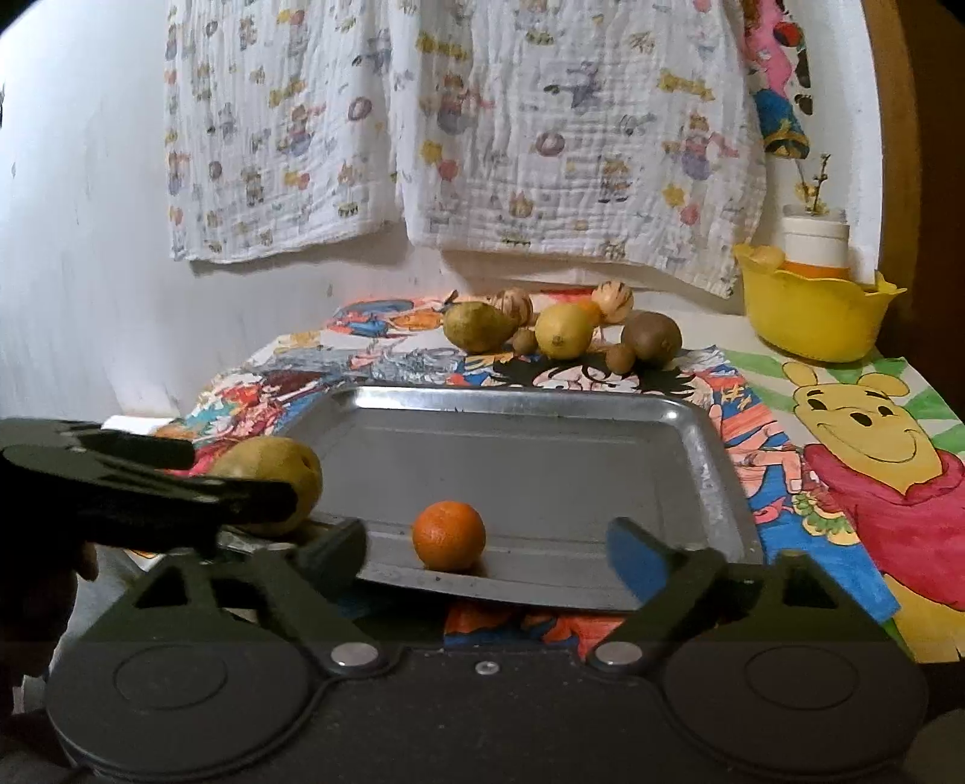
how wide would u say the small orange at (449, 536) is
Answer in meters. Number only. 0.034
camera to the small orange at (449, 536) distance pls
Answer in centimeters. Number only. 19.1
